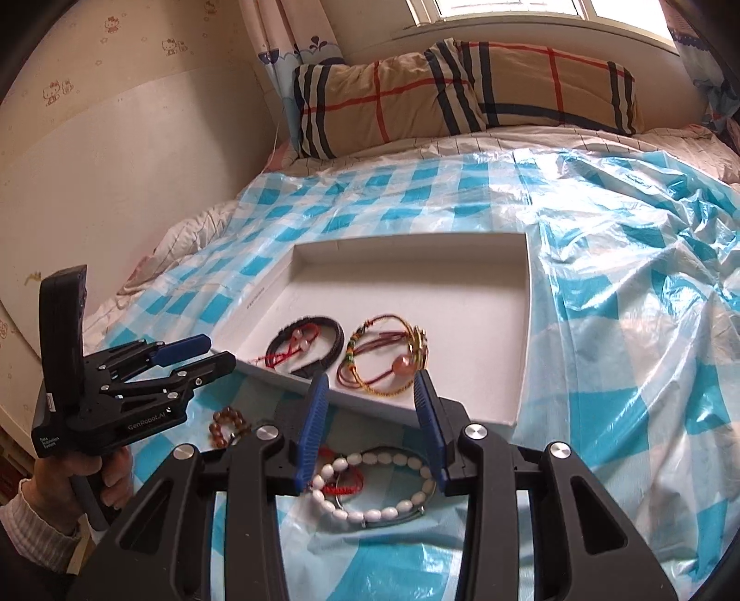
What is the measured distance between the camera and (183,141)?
73.0cm

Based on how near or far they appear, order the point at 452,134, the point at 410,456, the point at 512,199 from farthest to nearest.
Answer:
the point at 452,134 > the point at 512,199 > the point at 410,456

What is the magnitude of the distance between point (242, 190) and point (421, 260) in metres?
0.957

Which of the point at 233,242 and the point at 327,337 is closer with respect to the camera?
the point at 327,337

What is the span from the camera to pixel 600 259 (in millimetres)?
202

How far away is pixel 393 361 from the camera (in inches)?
8.20

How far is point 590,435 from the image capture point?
0.118 meters

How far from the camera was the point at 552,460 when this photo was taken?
59 millimetres

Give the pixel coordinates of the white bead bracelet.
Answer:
(370, 486)

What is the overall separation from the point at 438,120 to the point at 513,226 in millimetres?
608

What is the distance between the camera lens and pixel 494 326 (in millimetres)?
215

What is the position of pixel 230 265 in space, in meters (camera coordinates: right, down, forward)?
(-0.258, -0.082, 0.469)

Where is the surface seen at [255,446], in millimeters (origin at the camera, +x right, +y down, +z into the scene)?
(-32, 38, 68)

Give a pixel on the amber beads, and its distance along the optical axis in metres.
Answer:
(227, 426), 0.222 metres

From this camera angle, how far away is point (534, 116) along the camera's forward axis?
0.576 meters

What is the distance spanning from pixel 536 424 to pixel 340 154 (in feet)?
3.187

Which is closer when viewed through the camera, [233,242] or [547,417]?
[547,417]

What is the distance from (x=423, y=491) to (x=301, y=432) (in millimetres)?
113

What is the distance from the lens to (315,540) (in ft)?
0.428
